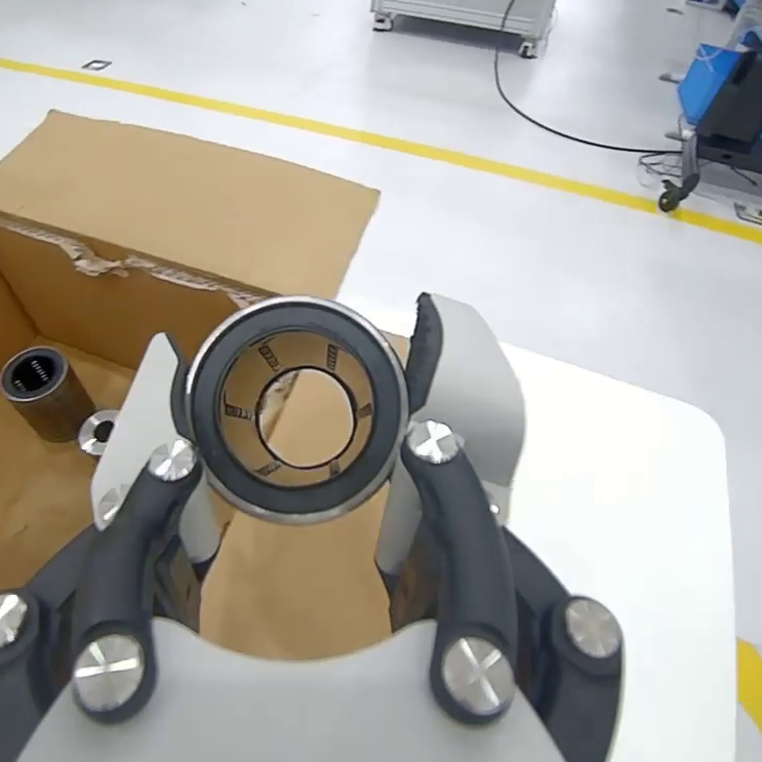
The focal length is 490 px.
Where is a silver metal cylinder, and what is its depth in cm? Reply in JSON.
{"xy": [38, 381], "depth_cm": 38.8}
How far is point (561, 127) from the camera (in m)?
2.017
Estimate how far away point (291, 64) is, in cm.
241.7
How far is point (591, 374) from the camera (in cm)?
46.7
